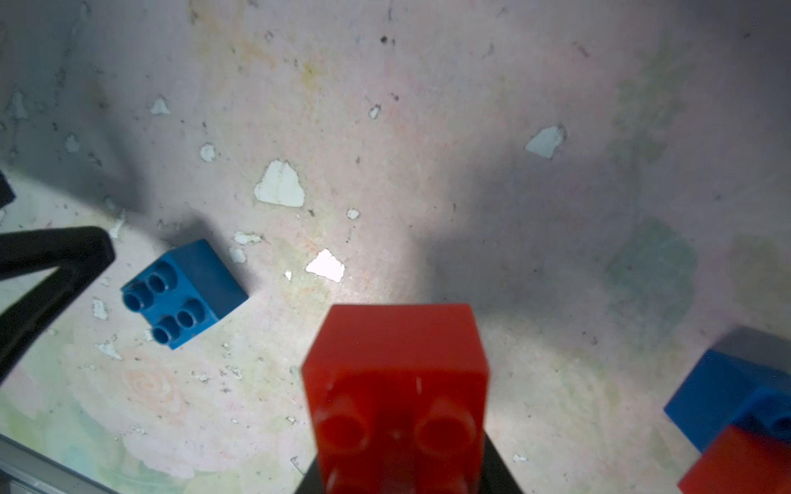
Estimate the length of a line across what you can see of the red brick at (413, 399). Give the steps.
Real size ≈ 3.7 cm
Opposite edges: (306, 399), (486, 399)
Size in the image = 486 - 306 = 180 px
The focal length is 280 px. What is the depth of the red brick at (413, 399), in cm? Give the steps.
Depth = focal length * real size / size in the image = 280 * 3.7 / 180 = 5.8 cm
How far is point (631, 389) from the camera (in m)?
0.12
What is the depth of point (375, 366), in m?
0.06
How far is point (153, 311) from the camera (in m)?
0.12
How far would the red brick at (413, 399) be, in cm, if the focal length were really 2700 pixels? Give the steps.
Depth = focal length * real size / size in the image = 2700 * 3.7 / 180 = 55.5 cm
